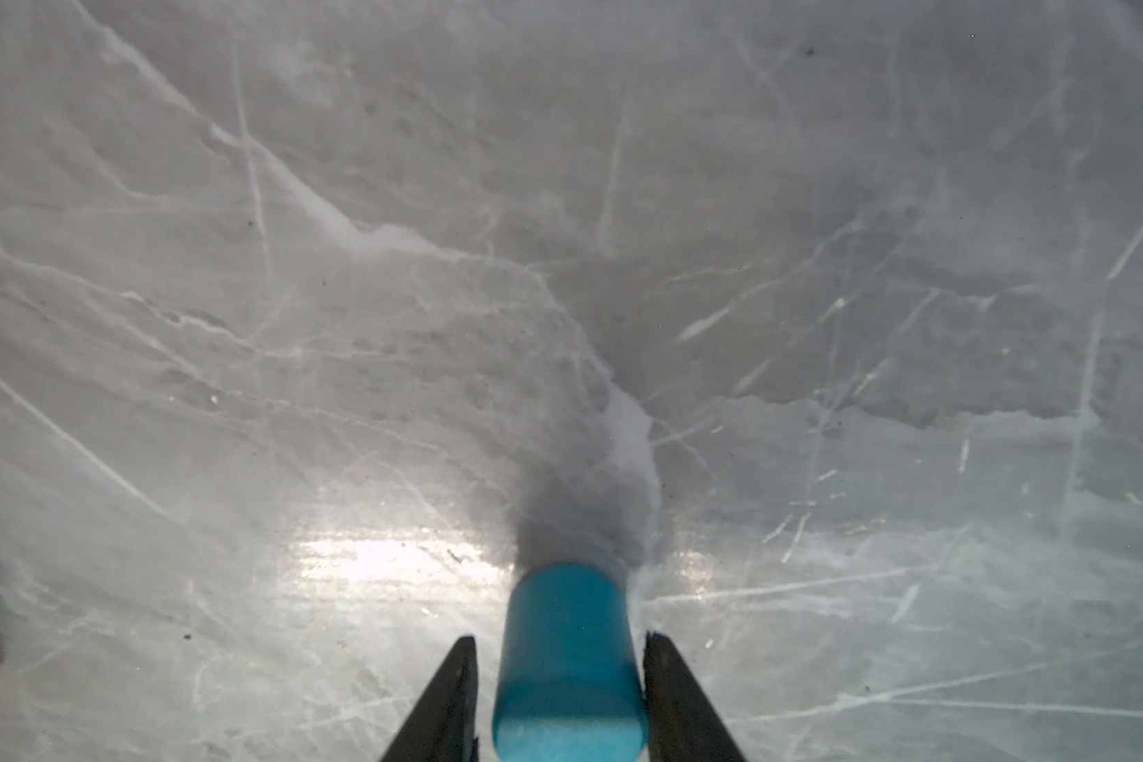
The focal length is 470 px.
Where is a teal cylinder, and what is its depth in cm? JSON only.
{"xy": [570, 708], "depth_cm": 8.4}
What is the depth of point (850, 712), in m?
0.12
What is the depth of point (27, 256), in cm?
9.2
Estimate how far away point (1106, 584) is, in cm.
11.4
